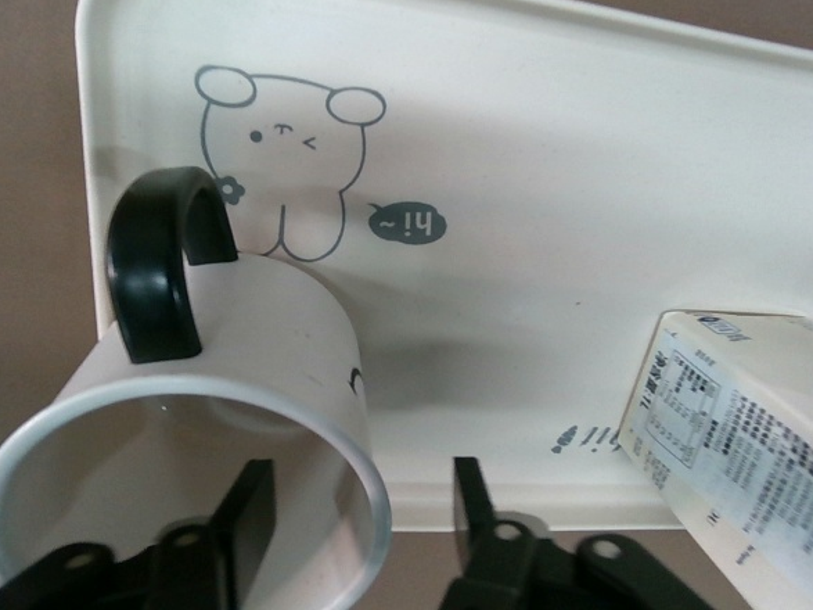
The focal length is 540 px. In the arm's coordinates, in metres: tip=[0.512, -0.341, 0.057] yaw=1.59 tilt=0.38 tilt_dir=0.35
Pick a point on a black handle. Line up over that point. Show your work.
Black handle: at (169, 211)
Where the gripper would land: (363, 486)
Error right in the image ≈ -0.039 m
Error up in the image ≈ 0.092 m
Image right, in the arm's axes = (cos(yaw), sin(yaw)) = (cos(1.59), sin(1.59)) = (-0.019, 1.000)
Image up, in the arm's axes = (-sin(yaw), cos(yaw)) = (-1.000, -0.019)
Move = error right × image right + error up × image up = -0.039 × (-0.019, 1.000) + 0.092 × (-1.000, -0.019) = (-0.091, -0.041) m
Target = tip + move = (0.512, -0.341) + (-0.091, -0.041) = (0.421, -0.382) m
Length of the move = √((-0.091)² + (-0.041)²) = 0.100 m
Lined up to begin with (within 0.02 m)? 0.100 ≥ 0.02, so no
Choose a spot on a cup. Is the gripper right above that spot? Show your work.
Cup: at (225, 363)
Where the gripper would land: (363, 486)
Error right in the image ≈ -0.030 m
Error up in the image ≈ 0.061 m
Image right, in the arm's axes = (cos(yaw), sin(yaw)) = (cos(1.59), sin(1.59)) = (-0.019, 1.000)
Image up, in the arm's axes = (-sin(yaw), cos(yaw)) = (-1.000, -0.019)
Move = error right × image right + error up × image up = -0.030 × (-0.019, 1.000) + 0.061 × (-1.000, -0.019) = (-0.060, -0.031) m
Target = tip + move = (0.512, -0.341) + (-0.060, -0.031) = (0.452, -0.372) m
Length of the move = √((-0.060)² + (-0.031)²) = 0.068 m
Lined up (within 0.02 m)? 0.068 ≥ 0.02, so no
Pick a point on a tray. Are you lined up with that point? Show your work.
Tray: at (514, 173)
Where the gripper would land: (363, 486)
Error right in the image ≈ 0.062 m
Error up in the image ≈ 0.079 m
Image right, in the arm's axes = (cos(yaw), sin(yaw)) = (cos(1.59), sin(1.59)) = (-0.019, 1.000)
Image up, in the arm's axes = (-sin(yaw), cos(yaw)) = (-1.000, -0.019)
Move = error right × image right + error up × image up = 0.062 × (-0.019, 1.000) + 0.079 × (-1.000, -0.019) = (-0.080, 0.060) m
Target = tip + move = (0.512, -0.341) + (-0.080, 0.060) = (0.432, -0.281) m
Length of the move = √((-0.080)² + 0.060²) = 0.100 m
Lined up (within 0.02 m)? 0.100 ≥ 0.02, so no
